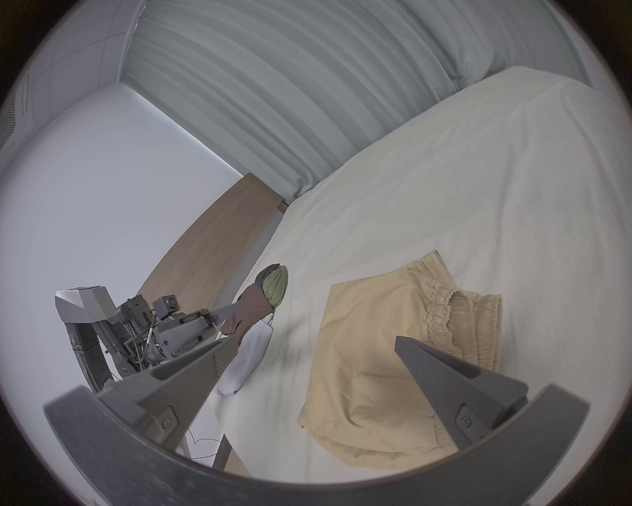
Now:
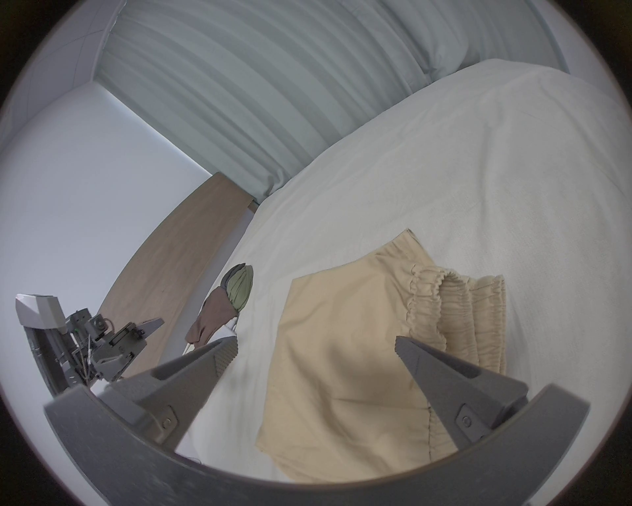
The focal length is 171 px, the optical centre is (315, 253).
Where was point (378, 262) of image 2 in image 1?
[408, 275]
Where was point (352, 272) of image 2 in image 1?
[387, 283]
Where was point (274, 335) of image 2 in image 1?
[312, 331]
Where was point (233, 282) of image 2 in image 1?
[270, 281]
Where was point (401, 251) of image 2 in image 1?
[428, 269]
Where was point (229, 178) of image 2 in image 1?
[260, 179]
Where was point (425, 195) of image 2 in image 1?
[451, 218]
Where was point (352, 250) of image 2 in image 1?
[385, 262]
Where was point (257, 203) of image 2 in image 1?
[286, 203]
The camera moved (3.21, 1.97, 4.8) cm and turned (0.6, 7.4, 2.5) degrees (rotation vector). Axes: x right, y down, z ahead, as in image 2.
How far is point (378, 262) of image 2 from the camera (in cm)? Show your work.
In image 1: (408, 275)
Lens distortion: too large to triangulate
Estimated depth ~ 18.5 cm
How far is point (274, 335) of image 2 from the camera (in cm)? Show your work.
In image 1: (312, 331)
Lens distortion: too large to triangulate
Estimated depth ~ 29.2 cm
